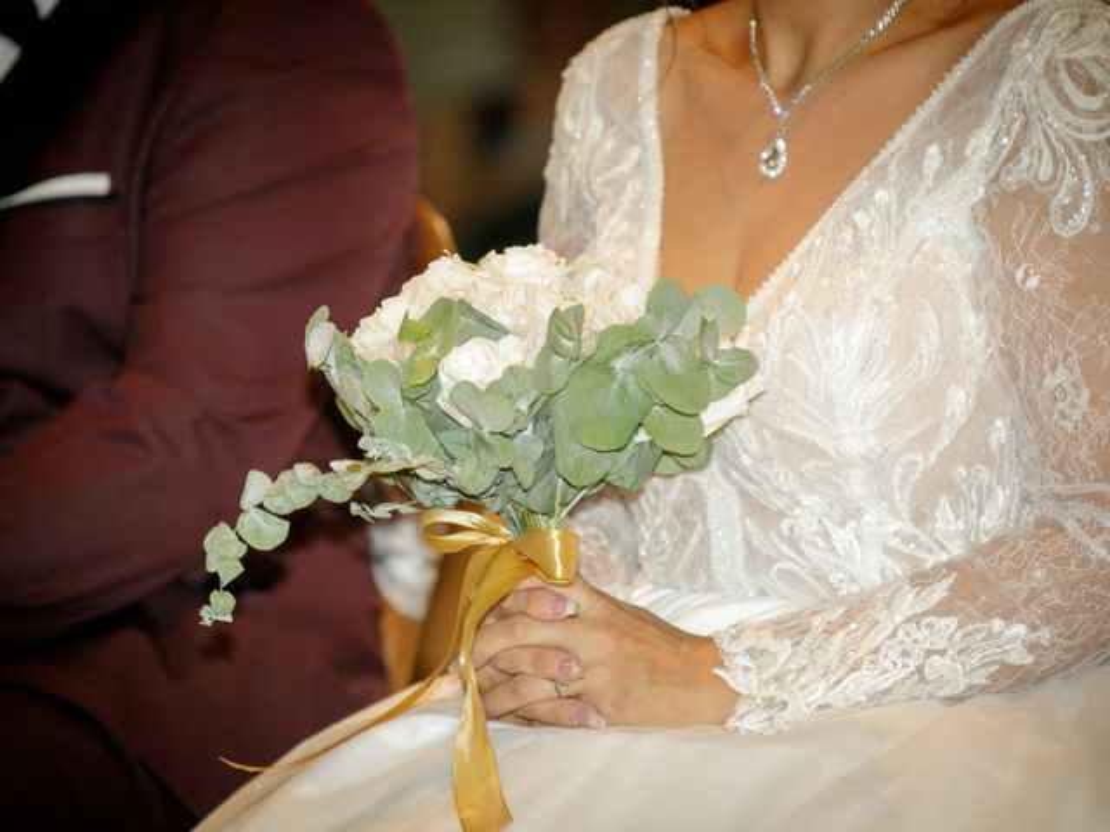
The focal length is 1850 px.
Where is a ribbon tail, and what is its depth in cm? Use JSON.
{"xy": [425, 685], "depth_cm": 108.8}
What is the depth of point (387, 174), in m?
1.410
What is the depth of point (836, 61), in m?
1.229
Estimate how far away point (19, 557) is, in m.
1.280
